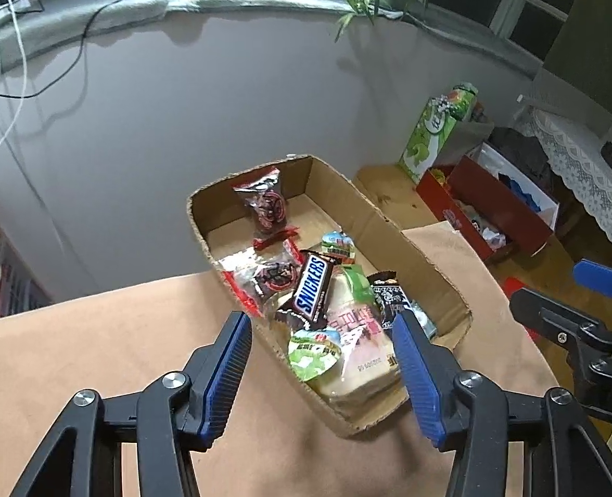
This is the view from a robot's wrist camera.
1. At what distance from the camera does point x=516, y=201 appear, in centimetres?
In camera coordinates, point x=516, y=201 has a depth of 64.2 cm.
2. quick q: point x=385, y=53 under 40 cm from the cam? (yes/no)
no
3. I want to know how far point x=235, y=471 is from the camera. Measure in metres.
Relative to the camera, point x=235, y=471 sits at a depth of 0.209 m.
